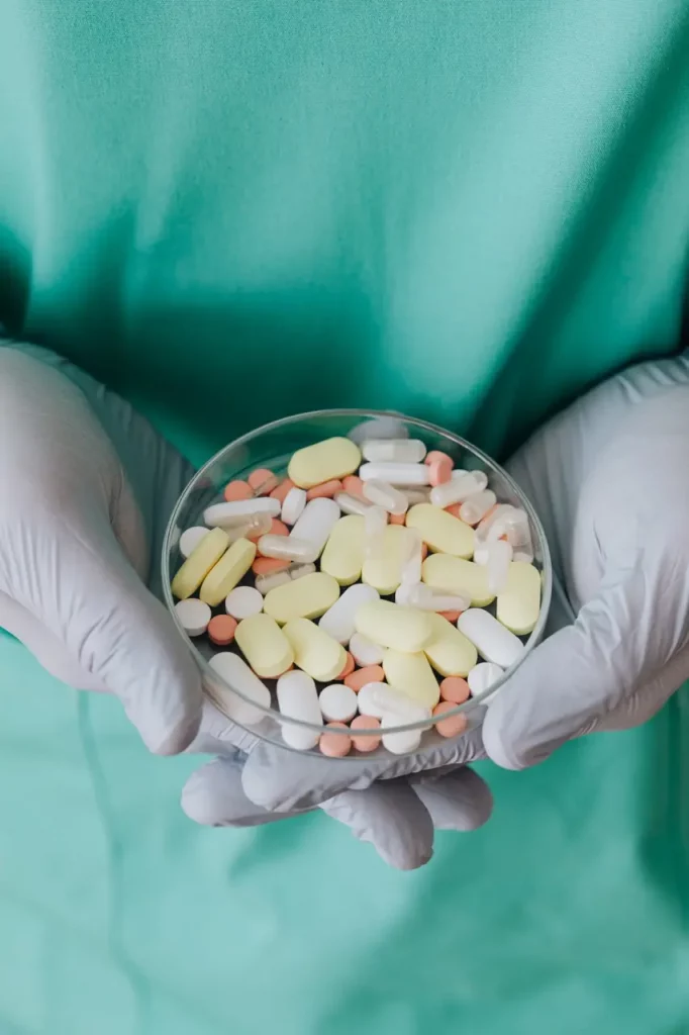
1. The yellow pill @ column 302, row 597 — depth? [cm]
approx. 34.0 centimetres
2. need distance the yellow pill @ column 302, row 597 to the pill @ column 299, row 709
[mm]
approx. 30 millimetres
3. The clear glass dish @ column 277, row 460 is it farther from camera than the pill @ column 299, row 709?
yes
